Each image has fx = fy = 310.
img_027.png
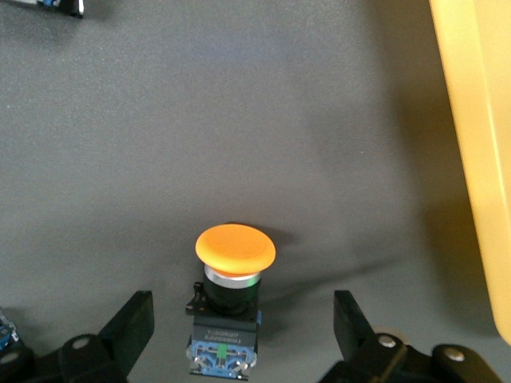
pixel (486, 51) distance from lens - 5.5 inches
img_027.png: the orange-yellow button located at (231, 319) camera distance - 6.1 inches
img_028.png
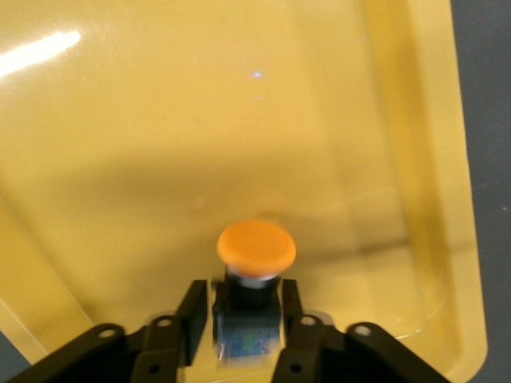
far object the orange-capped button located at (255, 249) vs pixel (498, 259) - pixel (498, 259)
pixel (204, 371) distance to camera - 9.0 inches
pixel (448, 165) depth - 5.6 inches
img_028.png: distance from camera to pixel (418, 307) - 8.0 inches
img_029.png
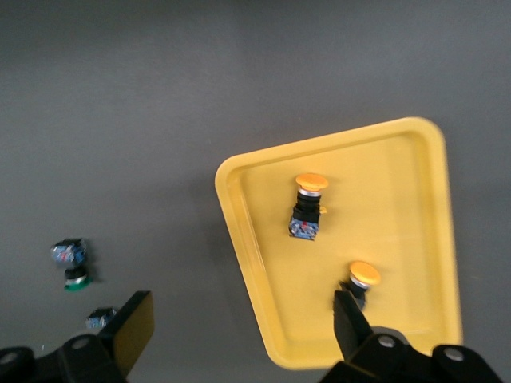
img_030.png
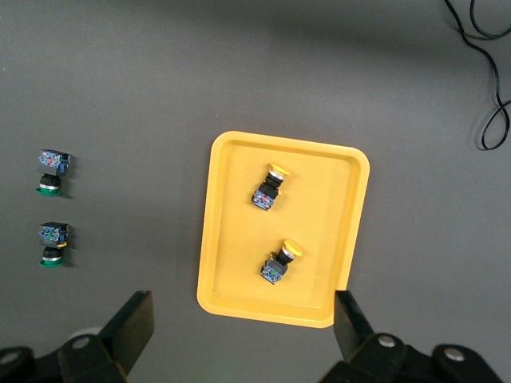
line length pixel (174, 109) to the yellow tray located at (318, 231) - 13.2 inches
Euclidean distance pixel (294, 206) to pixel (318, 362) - 12.8 inches
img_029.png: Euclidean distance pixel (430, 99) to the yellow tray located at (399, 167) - 3.3 inches
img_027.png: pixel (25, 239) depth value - 6.8 inches
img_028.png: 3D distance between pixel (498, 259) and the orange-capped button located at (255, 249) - 6.2 inches
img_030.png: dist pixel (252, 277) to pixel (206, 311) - 4.0 inches
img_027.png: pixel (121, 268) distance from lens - 7.0 inches
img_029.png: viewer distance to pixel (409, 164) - 14.5 inches
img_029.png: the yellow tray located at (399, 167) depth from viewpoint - 14.7 inches
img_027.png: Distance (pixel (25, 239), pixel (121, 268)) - 2.2 inches
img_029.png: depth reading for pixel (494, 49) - 12.6 inches
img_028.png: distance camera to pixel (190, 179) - 6.7 inches
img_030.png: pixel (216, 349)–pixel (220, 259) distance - 7.7 inches
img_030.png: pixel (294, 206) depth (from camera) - 21.8 inches
